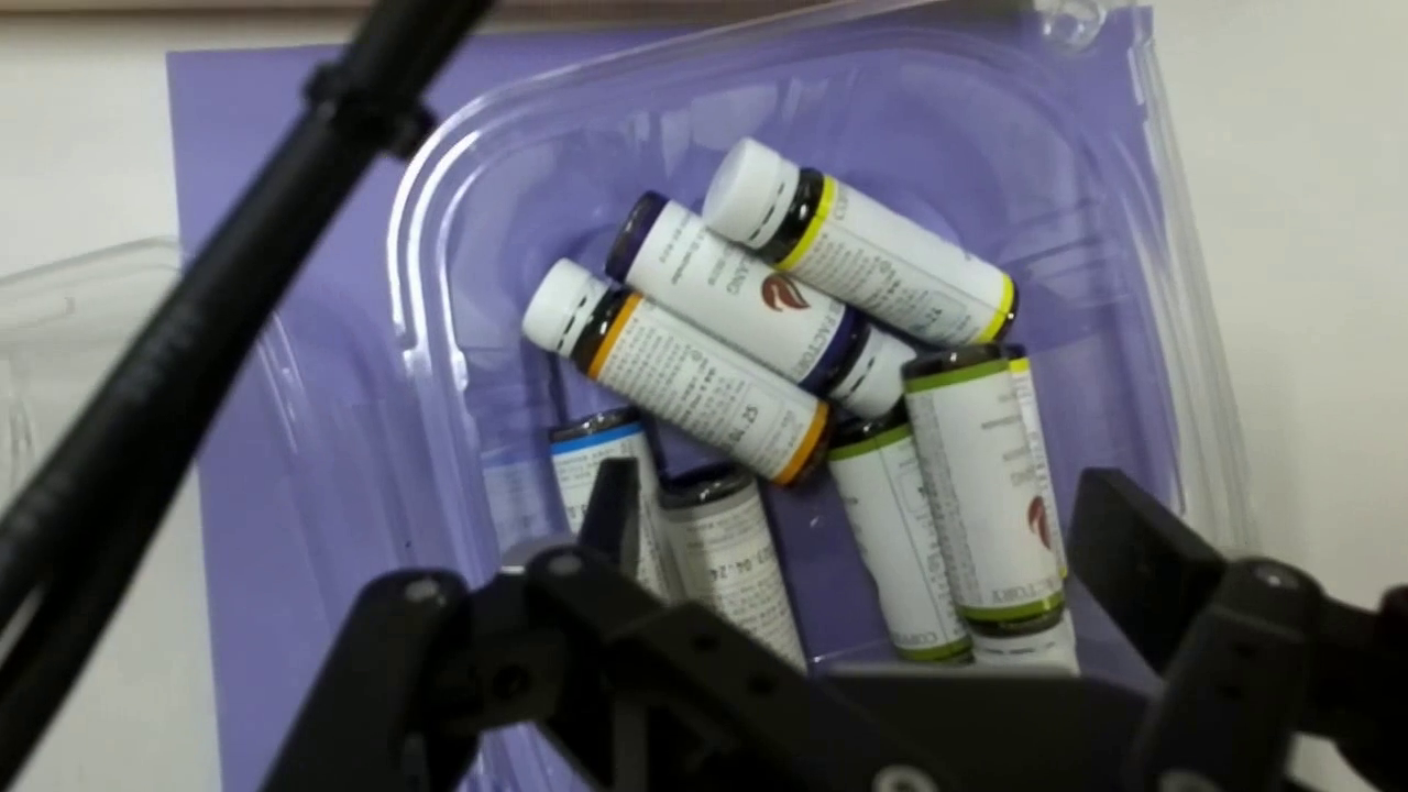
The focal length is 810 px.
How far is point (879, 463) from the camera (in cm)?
19.1
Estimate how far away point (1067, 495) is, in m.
0.223
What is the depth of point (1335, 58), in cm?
22.6
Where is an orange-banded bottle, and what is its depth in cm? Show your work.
Position in the image: (696, 383)
Edge pixels: (537, 291), (824, 456)
Size in the image = √((824 - 537)² + (456 - 291)²) = 331 px
Real size ≈ 7.7 cm
Depth = focal length × real size / size in the image = 810 × 7.7 / 331 = 18.8 cm
